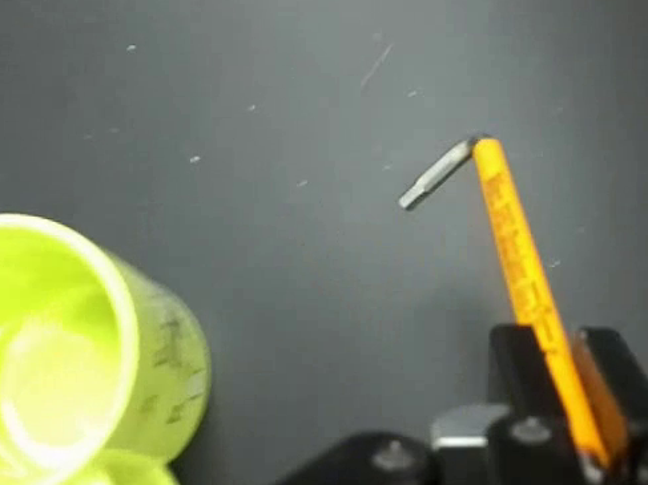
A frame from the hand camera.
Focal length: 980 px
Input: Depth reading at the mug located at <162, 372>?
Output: Approx. 0.312 m.
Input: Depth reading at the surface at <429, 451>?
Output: Approx. 0.122 m.
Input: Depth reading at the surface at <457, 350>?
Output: Approx. 0.369 m.
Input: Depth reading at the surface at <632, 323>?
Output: Approx. 0.363 m.
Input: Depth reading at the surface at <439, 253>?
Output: Approx. 0.378 m.
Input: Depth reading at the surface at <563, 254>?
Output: Approx. 0.372 m.
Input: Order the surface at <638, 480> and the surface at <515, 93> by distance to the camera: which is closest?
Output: The surface at <638, 480>.
